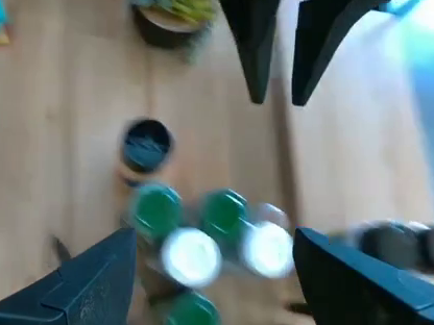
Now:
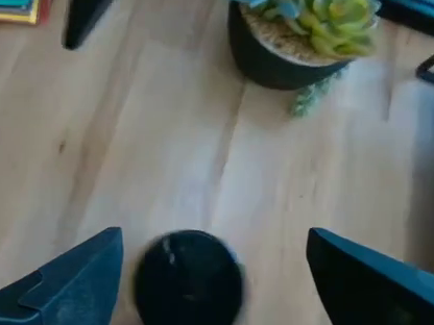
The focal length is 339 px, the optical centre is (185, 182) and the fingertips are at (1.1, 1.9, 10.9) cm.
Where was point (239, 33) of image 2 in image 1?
[140, 20]
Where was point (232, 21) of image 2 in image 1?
[134, 14]
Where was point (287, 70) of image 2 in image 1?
[174, 37]
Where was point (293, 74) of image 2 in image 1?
[178, 39]
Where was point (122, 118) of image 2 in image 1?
[80, 91]
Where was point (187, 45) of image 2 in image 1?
[109, 33]
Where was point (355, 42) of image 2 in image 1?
[205, 12]
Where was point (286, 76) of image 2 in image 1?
[175, 41]
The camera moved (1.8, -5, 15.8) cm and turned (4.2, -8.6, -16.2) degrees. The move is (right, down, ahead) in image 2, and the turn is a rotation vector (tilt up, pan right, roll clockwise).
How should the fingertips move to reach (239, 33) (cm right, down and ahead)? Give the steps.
Same point in image 1: (140, 20)
Lens distortion: small, but the point shifts too little to triangulate reliably
Depth by eye ~ 23.5 cm
Right of the camera = (x - centre x) * depth / focal length = (239 - 185) * 23.5 / 339 = 3.7 cm
Down from the camera = (y - centre y) * depth / focal length = (33 - 182) * 23.5 / 339 = -10.3 cm
Offset = (right, down, depth) - fingertips = (3.7, -10.3, 23.5) - (1.1, 1.9, 10.9) = (2.6, -12.2, 12.6) cm
Is that point where the fingertips would close? no
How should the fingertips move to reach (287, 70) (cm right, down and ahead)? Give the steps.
Same point in image 1: (174, 37)
Lens distortion: small, but the point shifts too little to triangulate reliably
Depth by eye ~ 23.1 cm
Right of the camera = (x - centre x) * depth / focal length = (287 - 185) * 23.1 / 339 = 7.0 cm
Down from the camera = (y - centre y) * depth / focal length = (70 - 182) * 23.1 / 339 = -7.6 cm
Offset = (right, down, depth) - fingertips = (7.0, -7.6, 23.1) - (1.1, 1.9, 10.9) = (5.9, -9.5, 12.2) cm
Is that point where the fingertips would close? no
